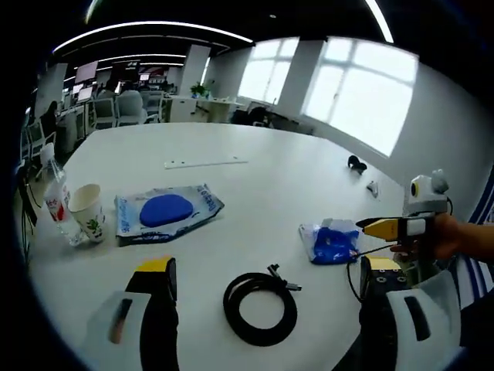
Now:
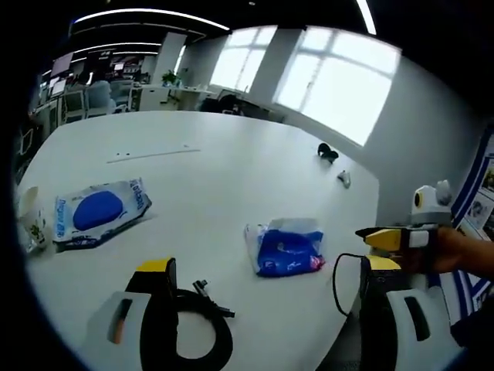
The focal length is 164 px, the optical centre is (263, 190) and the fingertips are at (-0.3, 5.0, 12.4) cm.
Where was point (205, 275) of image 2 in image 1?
[274, 261]
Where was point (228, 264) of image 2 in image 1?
[290, 254]
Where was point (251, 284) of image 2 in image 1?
[308, 268]
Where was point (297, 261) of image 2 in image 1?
[340, 253]
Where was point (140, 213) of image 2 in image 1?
[212, 214]
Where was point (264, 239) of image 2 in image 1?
[318, 234]
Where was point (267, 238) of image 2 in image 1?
[320, 233]
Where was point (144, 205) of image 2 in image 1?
[217, 207]
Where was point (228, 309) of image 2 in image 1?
[296, 285]
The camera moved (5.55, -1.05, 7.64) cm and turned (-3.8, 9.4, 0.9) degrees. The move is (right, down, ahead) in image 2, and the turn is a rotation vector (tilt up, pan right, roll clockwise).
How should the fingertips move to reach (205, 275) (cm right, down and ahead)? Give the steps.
Same point in image 1: (274, 261)
Lens distortion: too large to triangulate
Estimated depth ≈ 19.3 cm
Right of the camera ≈ -7.9 cm
Down from the camera ≈ 11.6 cm
Offset = (right, down, depth) - fingertips = (-7.9, 11.6, 19.3) - (-0.3, 5.0, 12.4) = (-7.6, 6.6, 6.9) cm
Between the fingers? no
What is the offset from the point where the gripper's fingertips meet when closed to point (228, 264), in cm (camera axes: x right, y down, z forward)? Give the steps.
Same point in image 1: (290, 254)
Lens distortion: too large to triangulate
Estimated depth ≈ 22.1 cm
Right of the camera ≈ -5.2 cm
Down from the camera ≈ 10.9 cm
Offset = (right, down, depth) - fingertips = (-5.2, 10.9, 22.1) - (-0.3, 5.0, 12.4) = (-4.9, 5.9, 9.7) cm
Between the fingers? no
